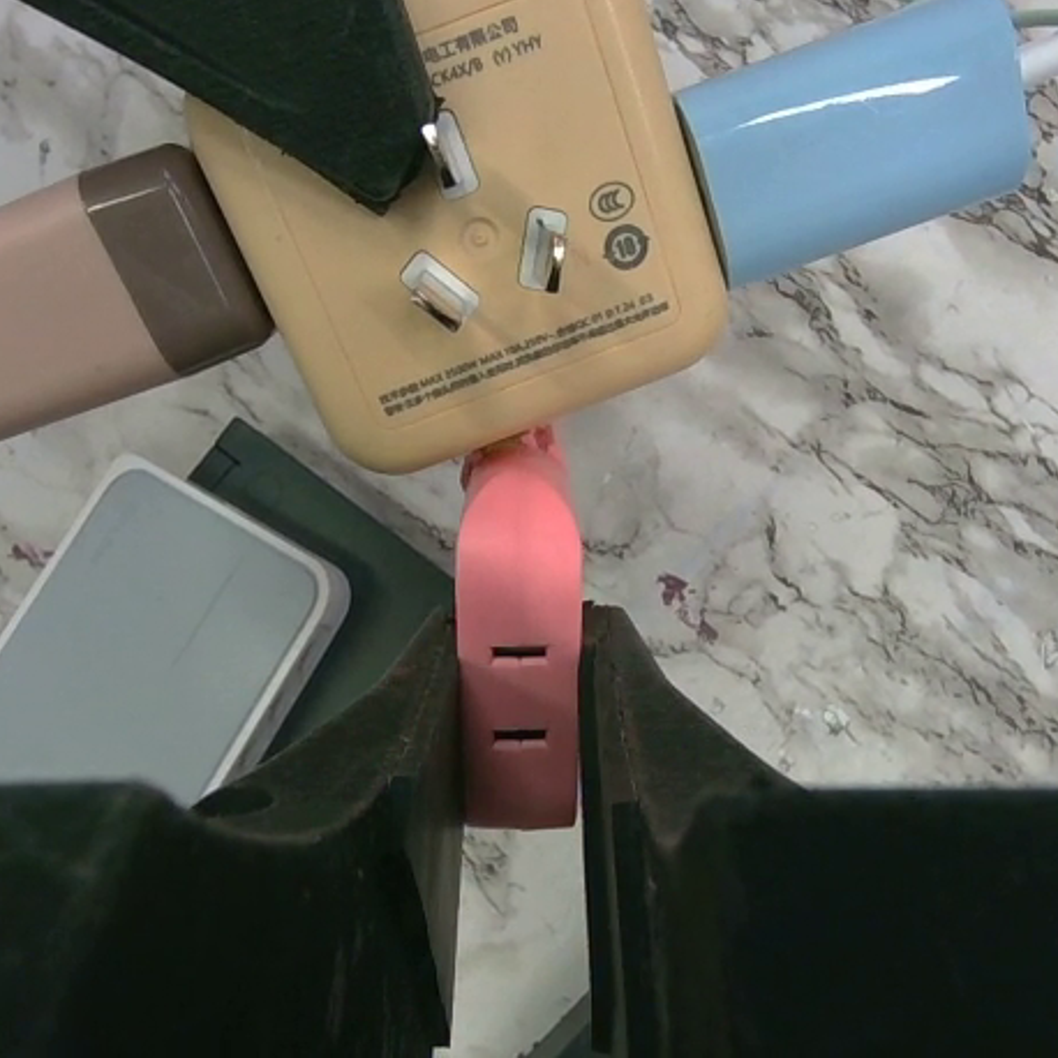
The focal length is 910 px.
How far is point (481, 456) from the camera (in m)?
0.134
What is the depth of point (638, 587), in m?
0.276
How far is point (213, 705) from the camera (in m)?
0.226
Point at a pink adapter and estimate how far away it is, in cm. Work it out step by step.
Pixel: (520, 532)
Opposite edges: (458, 628), (580, 628)
Apparent size = 580 − 458 = 122 px
Actual size ≈ 1.6 cm
Depth = focal length × actual size ÷ apparent size = 910 × 1.6 ÷ 122 = 11.9 cm
